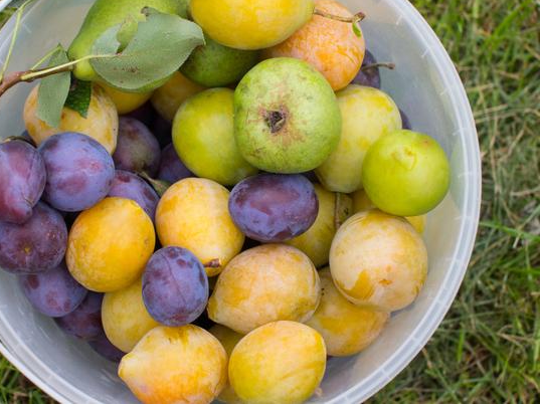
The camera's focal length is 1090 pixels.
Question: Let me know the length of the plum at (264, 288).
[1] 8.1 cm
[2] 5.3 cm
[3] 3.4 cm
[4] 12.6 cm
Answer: 2

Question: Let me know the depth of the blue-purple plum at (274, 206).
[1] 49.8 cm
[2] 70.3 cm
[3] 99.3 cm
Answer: 1

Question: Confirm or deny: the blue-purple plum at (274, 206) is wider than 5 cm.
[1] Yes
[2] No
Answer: 2

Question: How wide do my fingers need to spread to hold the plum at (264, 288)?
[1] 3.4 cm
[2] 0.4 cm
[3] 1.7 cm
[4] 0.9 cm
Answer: 1

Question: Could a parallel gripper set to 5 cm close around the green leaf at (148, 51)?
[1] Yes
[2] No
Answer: 1

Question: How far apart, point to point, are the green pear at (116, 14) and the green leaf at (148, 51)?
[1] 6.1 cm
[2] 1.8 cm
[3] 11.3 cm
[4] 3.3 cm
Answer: 4

